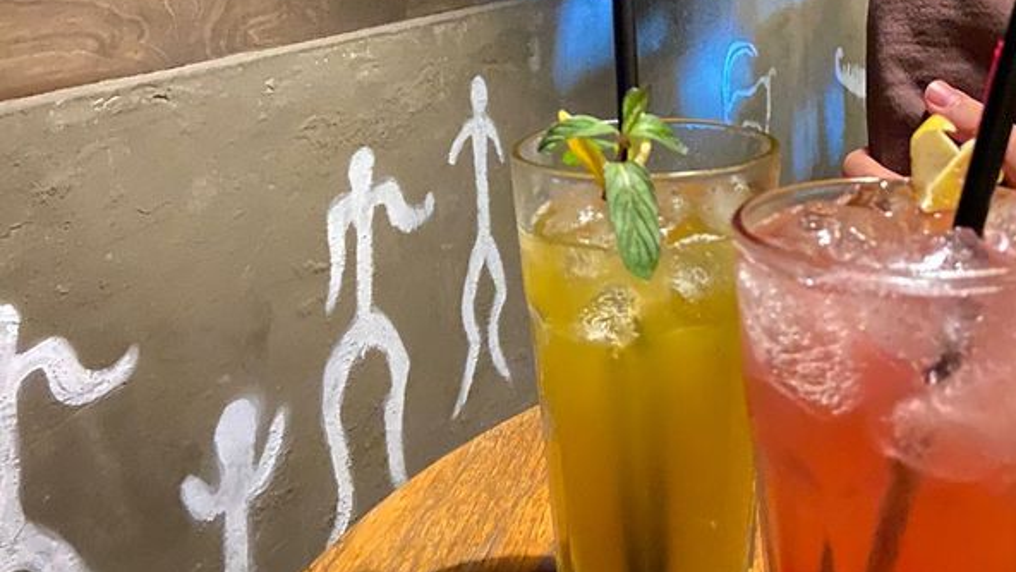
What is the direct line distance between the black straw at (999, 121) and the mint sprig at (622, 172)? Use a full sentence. A straight line from the black straw at (999, 121) to the mint sprig at (622, 172) would be 104 millimeters long.
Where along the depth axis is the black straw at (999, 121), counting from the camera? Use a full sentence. The camera's distance to the black straw at (999, 121) comes out to 358 millimeters.
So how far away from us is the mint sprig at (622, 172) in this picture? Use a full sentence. Relative to the camera, the mint sprig at (622, 172) sits at a depth of 420 millimeters.
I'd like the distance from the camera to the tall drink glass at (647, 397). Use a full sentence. From the lens, the tall drink glass at (647, 397) is about 439 millimeters away.
